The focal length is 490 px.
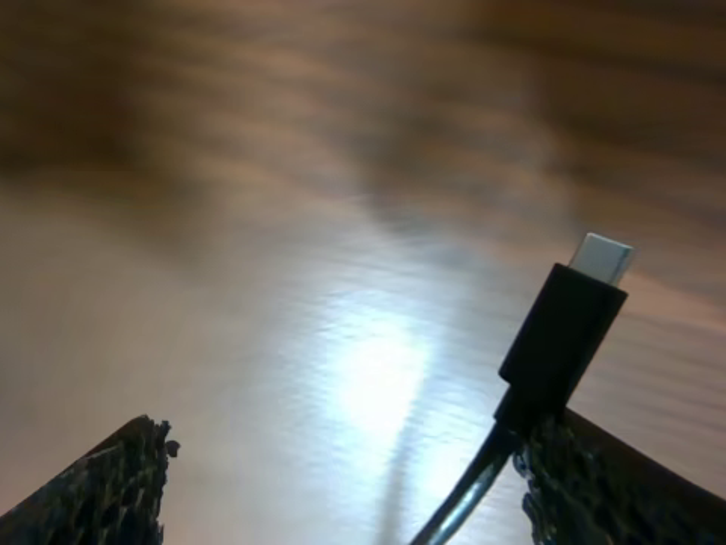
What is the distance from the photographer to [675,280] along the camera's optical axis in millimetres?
135

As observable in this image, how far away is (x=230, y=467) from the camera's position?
0.194 meters

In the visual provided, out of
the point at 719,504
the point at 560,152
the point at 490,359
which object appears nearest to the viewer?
the point at 719,504

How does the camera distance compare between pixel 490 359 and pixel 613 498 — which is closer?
pixel 613 498

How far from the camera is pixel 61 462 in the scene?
221 millimetres

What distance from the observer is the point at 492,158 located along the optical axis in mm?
137

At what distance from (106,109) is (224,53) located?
0.050 meters

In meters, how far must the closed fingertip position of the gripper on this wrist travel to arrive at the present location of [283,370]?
0.082

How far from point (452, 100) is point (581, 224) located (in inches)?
1.89

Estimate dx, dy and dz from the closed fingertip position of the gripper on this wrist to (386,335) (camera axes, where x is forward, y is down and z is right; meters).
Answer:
(0.066, -0.014, 0.015)

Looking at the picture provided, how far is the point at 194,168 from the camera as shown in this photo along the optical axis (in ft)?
0.527

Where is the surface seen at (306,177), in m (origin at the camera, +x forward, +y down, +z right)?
(0.152, -0.029, -0.018)

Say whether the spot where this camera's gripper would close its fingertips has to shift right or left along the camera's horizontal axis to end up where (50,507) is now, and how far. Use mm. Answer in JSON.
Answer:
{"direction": "left", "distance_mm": 33}

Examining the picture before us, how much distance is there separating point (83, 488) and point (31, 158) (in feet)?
0.518

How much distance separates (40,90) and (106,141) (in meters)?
0.033

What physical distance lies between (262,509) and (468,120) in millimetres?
165

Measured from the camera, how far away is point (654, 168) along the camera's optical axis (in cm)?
12.9

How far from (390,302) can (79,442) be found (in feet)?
0.540

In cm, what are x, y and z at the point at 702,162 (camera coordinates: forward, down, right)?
(12.6, -2.7, 8.3)

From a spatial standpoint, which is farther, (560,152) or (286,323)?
(286,323)

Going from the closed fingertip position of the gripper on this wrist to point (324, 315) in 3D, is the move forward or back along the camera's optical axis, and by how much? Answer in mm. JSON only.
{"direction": "forward", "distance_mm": 69}

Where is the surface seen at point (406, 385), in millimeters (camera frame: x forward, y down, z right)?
(164, 37, 14)

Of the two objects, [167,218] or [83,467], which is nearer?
[83,467]

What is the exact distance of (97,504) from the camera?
0.072 m

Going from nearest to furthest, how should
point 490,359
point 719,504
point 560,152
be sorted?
point 719,504 < point 560,152 < point 490,359

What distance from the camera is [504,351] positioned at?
0.152m

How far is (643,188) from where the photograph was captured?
0.130 metres
